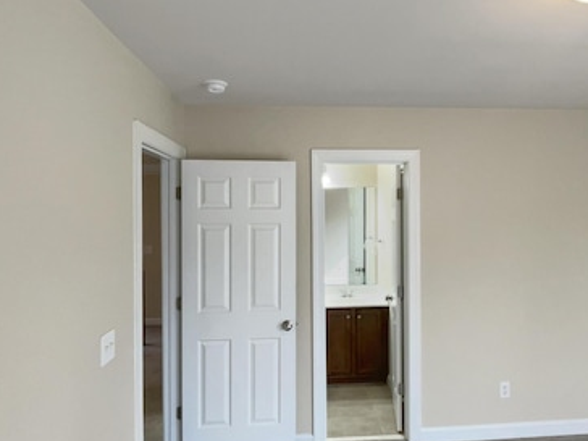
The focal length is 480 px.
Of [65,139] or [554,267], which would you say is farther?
[554,267]

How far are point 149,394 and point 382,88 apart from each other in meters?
3.53

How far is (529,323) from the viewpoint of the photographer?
10.8 feet

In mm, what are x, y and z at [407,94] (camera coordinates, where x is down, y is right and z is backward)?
(-763, 708, -2971)

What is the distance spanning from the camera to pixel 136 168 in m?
2.32

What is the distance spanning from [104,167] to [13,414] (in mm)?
989

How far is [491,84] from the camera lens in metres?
2.74

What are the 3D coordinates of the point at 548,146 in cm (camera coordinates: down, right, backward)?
(-52, 183, -337)

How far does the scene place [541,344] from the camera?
330cm

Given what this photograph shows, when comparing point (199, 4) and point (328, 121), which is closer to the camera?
point (199, 4)

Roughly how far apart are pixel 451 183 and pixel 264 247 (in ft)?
4.56

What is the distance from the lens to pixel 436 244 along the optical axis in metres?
3.32

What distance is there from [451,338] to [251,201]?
1696 millimetres

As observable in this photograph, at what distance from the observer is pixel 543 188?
11.0ft

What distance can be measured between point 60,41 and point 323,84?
1.49 m

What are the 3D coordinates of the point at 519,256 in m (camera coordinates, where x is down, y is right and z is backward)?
(0.26, 1.62, -3.33)

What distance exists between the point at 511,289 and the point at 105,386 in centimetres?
270

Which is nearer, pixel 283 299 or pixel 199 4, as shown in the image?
pixel 199 4

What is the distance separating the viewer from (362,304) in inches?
183

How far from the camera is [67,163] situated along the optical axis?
1.63 m

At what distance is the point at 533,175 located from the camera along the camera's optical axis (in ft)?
11.0
